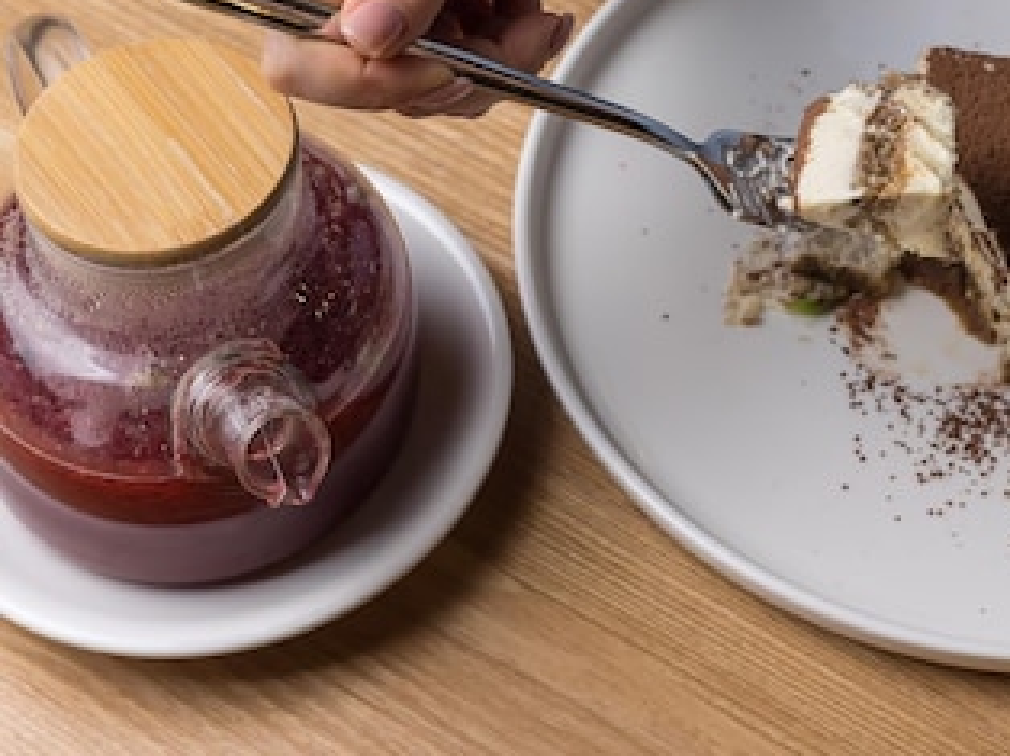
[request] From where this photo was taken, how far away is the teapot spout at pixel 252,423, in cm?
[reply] It's about 91.3 centimeters away.
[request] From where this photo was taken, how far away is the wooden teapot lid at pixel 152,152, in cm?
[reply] It's about 92.9 centimeters away.
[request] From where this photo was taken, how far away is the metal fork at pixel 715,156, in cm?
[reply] It's about 106.2 centimeters away.
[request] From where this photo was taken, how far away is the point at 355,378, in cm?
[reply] It's about 96.2 centimeters away.
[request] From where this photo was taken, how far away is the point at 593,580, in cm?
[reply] It's about 99.0 centimeters away.
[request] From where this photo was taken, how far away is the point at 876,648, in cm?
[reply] It's about 97.5 centimeters away.
